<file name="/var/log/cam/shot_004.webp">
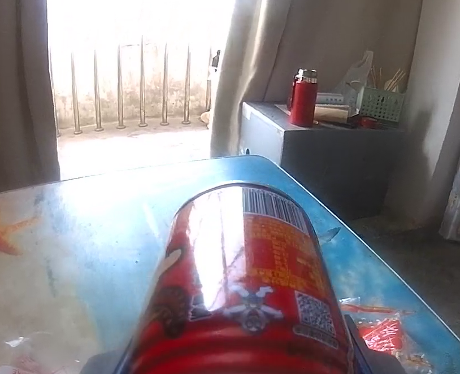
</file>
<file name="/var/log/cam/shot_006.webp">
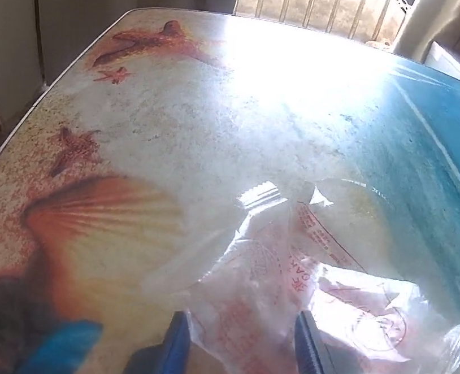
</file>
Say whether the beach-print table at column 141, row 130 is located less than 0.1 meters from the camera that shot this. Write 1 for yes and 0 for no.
0

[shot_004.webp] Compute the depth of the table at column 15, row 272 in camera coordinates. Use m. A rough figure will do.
The depth is 0.4 meters.

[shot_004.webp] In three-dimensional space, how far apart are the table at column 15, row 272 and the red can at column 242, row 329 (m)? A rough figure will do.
Around 0.4 meters, point to point.

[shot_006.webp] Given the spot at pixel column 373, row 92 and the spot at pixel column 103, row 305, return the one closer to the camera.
The spot at pixel column 103, row 305, it seems.

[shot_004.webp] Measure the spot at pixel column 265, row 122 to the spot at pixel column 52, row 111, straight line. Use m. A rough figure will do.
Somewhere around 0.7 meters.

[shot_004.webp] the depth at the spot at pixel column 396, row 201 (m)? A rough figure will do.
It's about 1.5 meters away.

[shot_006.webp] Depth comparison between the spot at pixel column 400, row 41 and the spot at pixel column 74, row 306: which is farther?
My answer is the spot at pixel column 400, row 41.

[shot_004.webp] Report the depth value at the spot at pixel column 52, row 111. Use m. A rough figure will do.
The depth is 1.0 meters.

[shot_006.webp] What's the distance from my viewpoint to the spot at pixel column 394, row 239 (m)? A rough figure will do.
Approximately 0.2 meters.

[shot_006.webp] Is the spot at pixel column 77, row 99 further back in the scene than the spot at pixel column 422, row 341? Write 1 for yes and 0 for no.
1

